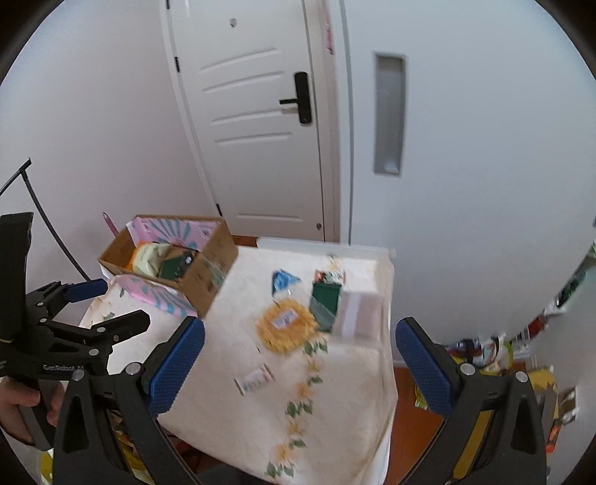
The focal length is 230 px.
Distance, point (406, 415) to point (219, 178)?
A: 97.3 in B: 66.4 in

B

Quick one: depth of point (406, 415)?
A: 29.3 in B: 15.6 in C: 54.9 in D: 102.8 in

A

what is distance of point (219, 178) to the camera
A: 5.2 in B: 24.7 in C: 54.0 in D: 11.3 in

C

Ranking point (411, 277) and point (170, 192) by distance from the camera, which comes out farther?
A: point (411, 277) B: point (170, 192)

B

Distance from point (192, 131) to point (411, 277)?
A: 28.0 in B: 54.4 in

B

